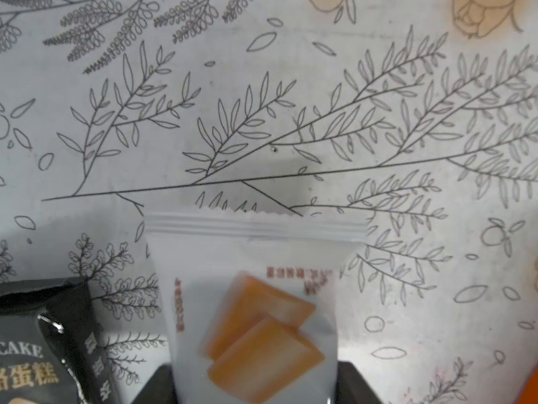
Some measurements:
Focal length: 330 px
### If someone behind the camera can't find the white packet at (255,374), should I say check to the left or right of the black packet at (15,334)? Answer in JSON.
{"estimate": "right"}

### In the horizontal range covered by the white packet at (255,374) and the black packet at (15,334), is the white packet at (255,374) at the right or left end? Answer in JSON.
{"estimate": "right"}

